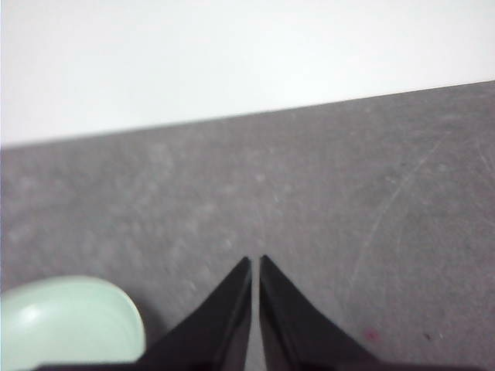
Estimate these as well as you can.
* **the plate located at (71, 318) distance (gripper tips):** 25.3 centimeters
